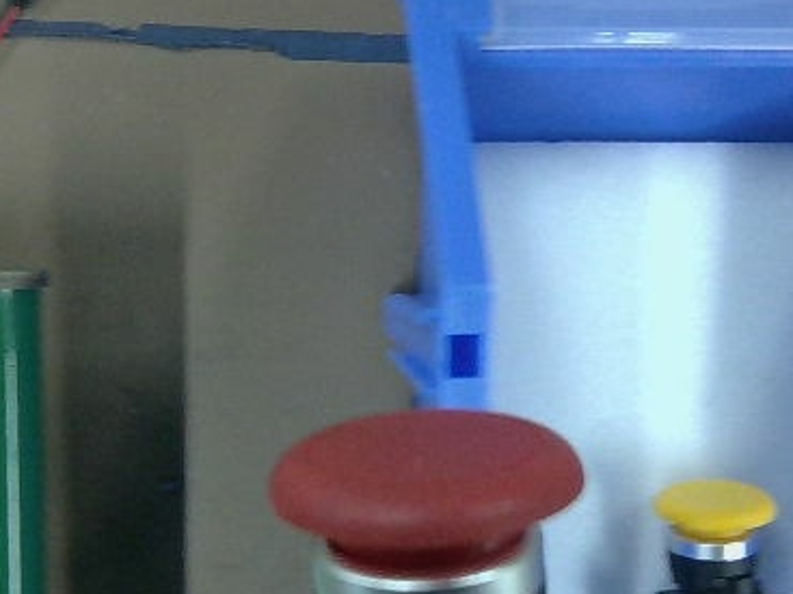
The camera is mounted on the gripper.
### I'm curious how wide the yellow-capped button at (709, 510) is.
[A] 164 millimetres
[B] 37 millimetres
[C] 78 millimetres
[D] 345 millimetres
[B] 37 millimetres

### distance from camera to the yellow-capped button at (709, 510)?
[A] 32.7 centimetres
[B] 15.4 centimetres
[A] 32.7 centimetres

